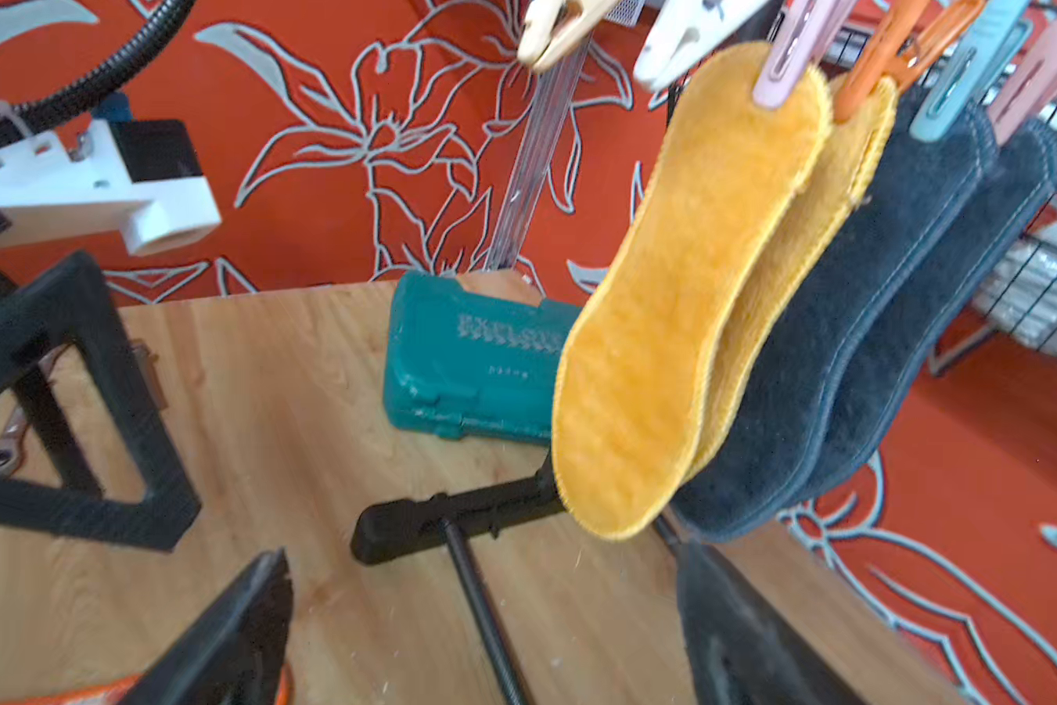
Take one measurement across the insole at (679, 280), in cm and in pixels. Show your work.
True size ≈ 21.7 cm
Opposite edges: (578, 521), (754, 103)
Apparent size = √((754 - 578)² + (521 - 103)²) = 454 px
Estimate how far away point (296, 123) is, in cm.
57.1
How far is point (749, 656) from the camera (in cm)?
7.4
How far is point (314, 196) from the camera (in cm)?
62.3
